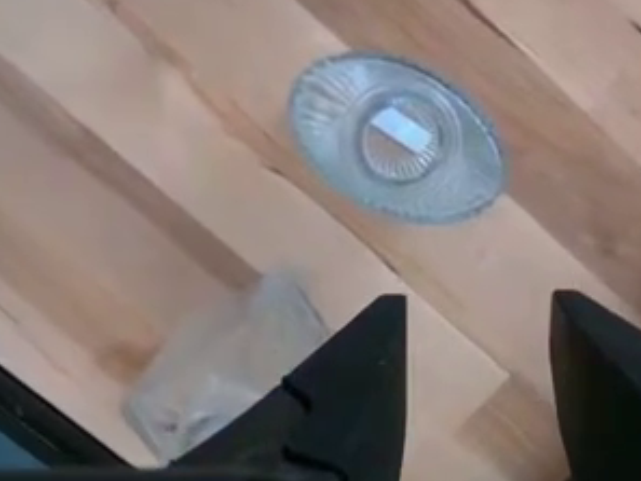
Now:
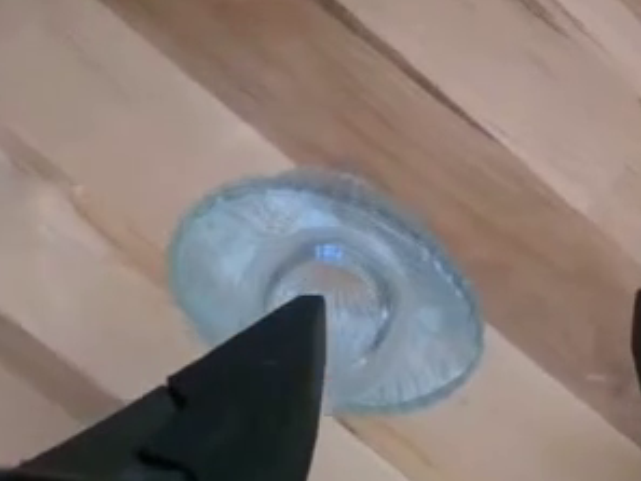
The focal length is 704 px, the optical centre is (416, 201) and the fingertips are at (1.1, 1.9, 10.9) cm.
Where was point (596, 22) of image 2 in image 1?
out of view
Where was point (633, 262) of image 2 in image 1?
[621, 151]
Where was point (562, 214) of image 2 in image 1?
[568, 110]
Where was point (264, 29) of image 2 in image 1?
out of view
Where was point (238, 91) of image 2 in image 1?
[320, 1]
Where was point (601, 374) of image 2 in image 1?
[591, 237]
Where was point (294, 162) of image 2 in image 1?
[361, 58]
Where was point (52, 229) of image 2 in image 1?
[175, 103]
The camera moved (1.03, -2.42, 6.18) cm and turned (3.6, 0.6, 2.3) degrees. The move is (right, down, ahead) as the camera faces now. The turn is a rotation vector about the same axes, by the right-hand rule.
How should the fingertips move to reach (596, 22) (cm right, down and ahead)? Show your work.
In image 1: out of view, so can't triangulate
Depth by eye ≈ 21.0 cm
Right of the camera = (x − centre x) × depth ÷ focal length = (596 − 416) × 21.0 ÷ 704 = 5.4 cm
Down from the camera = (y − centre y) × depth ÷ focal length = (22 − 201) × 21.0 ÷ 704 = -5.3 cm
From the fingertips = (right, down, depth) − fingertips = (5.4, -5.3, 21.0) − (1.1, 1.9, 10.9) = (4.3, -7.2, 10.1) cm
If I closed now, would that point be between the fingertips? no
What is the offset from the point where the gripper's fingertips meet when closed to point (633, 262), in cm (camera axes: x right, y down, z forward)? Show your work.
In image 1: (621, 151)
Lens distortion: small
Corrected for the turn = (621, 151) rotated by (-3.6, -0.6, -2.3) degrees = (611, 187)
Shift in y = 187 − 262 = -75 px
Pixels from centre = 187 − 201 = -14 px
Depth = (focal length × move down − pixels from centre × move ahead) ÷ shift = (704 × (-2.42) − (-14) × 6.18) ÷ (-75) = (-1703.68 − (-86.52)) ÷ (-75) = -1617.16 ÷ (-75) = 21.6 cm
Right of the camera = (x − centre x) × depth ÷ focal length = (633 − 416) × 21.6 ÷ 704 = 6.7 cm
Down from the camera = (y − centre y) × depth ÷ focal length = (262 − 201) × 21.6 ÷ 704 = 1.9 cm
From the fingertips = (right, down, depth) − fingertips = (6.7, 1.9, 21.6) − (1.1, 1.9, 10.9) = (5.6, 0.0, 10.7) cm
If I closed now, would that point be between the fingertips? no
